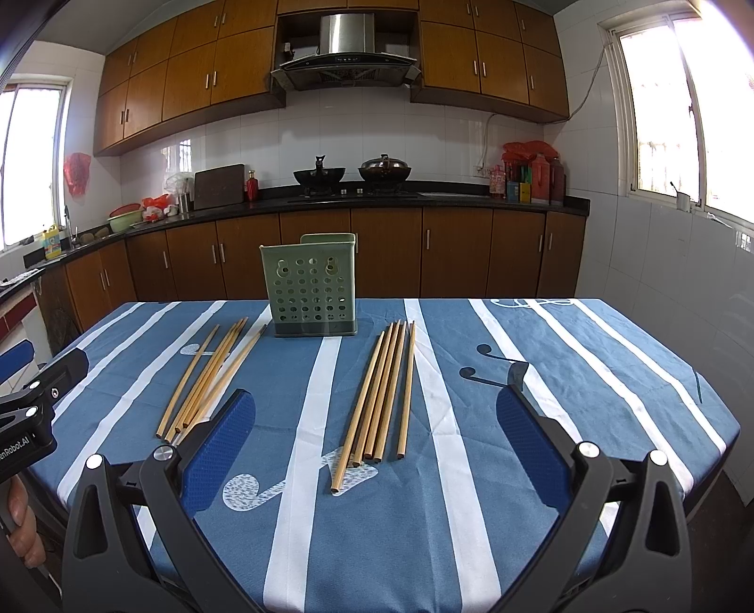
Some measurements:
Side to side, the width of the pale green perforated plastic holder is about 12.9 cm.
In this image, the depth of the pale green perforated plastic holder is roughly 40.0 cm.
